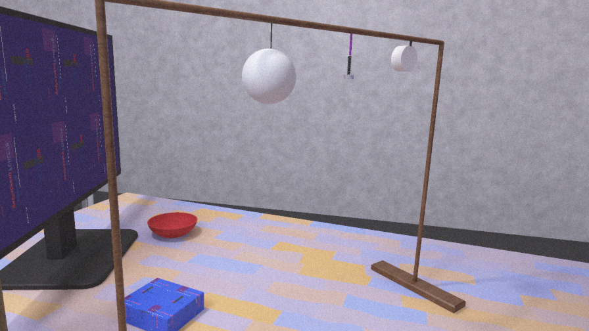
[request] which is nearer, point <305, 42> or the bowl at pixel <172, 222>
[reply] The bowl at pixel <172, 222>.
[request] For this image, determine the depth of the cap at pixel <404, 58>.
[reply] Approx. 51.6 cm.
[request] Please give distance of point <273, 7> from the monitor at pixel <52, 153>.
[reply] Approx. 235.1 cm.
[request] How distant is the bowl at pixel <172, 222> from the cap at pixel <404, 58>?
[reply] Approx. 58.8 cm.
